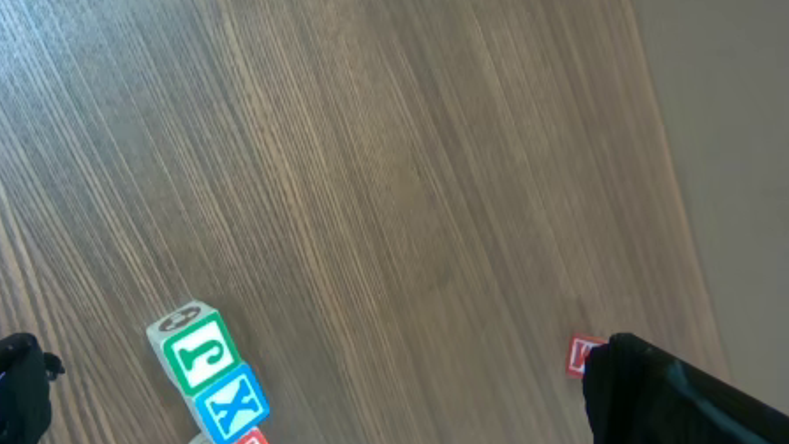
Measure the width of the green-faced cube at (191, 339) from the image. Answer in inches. I'd estimate 1.3 in.
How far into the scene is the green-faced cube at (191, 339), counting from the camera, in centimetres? About 25.8 cm from the camera.
